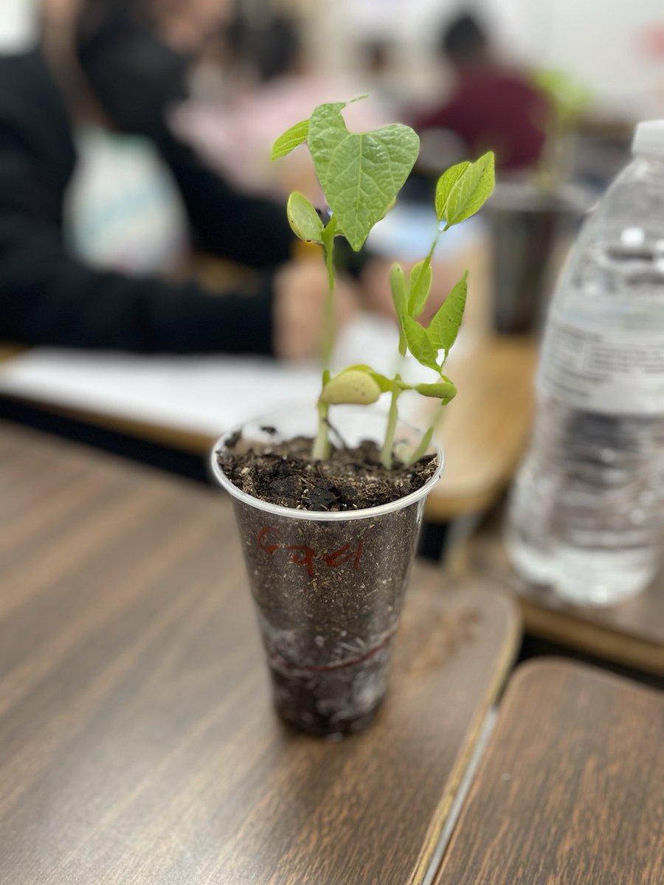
pixel <7, 541> to the green stem @ <326, 345> dist: 25.6 cm
closest to lens, the heart-shaped leaf @ <359, 169> or the green stem @ <326, 345>: the heart-shaped leaf
the heart-shaped leaf @ <359, 169>–the clear plastic cup @ <328, 581> distance: 15.5 cm
the clear plastic cup @ <328, 581> depth (from camera): 35.6 cm
pixel <7, 541> z-depth: 52.3 cm
